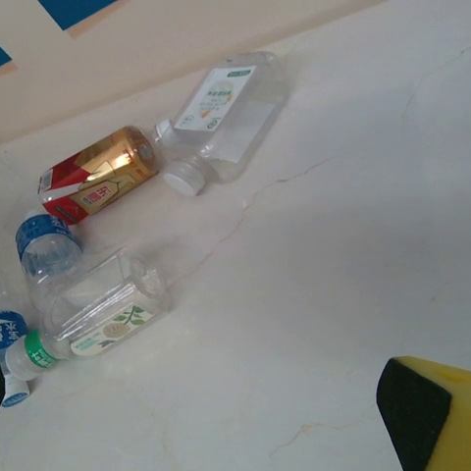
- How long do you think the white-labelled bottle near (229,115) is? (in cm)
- Around 17.6 centimeters long.
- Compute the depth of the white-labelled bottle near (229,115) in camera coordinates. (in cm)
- Around 37.4 centimeters.
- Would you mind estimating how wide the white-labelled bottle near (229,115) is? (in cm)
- 9.7 centimeters
